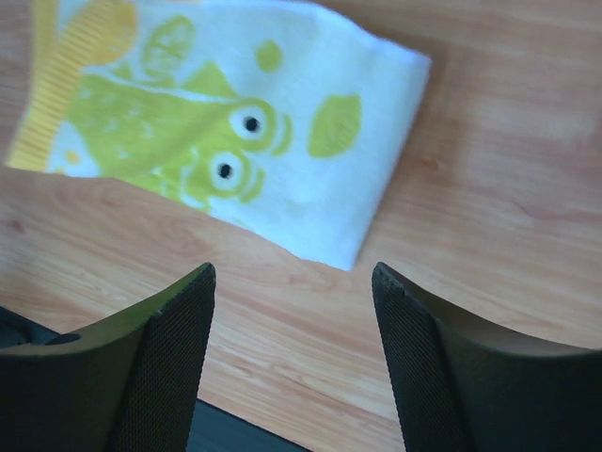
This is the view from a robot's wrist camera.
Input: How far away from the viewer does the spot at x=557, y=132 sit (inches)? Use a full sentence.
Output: The distance from the camera to the spot at x=557, y=132 is 7.0 inches.
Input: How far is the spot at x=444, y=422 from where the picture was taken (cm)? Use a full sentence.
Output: The distance between the lens and the spot at x=444, y=422 is 7.8 centimetres.
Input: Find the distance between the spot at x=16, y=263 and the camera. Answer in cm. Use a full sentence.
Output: The distance from the camera to the spot at x=16, y=263 is 36.6 centimetres.
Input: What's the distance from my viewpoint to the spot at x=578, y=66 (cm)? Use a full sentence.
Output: The spot at x=578, y=66 lies at roughly 16.7 centimetres from the camera.
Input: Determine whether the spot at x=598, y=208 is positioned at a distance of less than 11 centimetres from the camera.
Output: No
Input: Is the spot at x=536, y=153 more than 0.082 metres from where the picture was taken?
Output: Yes
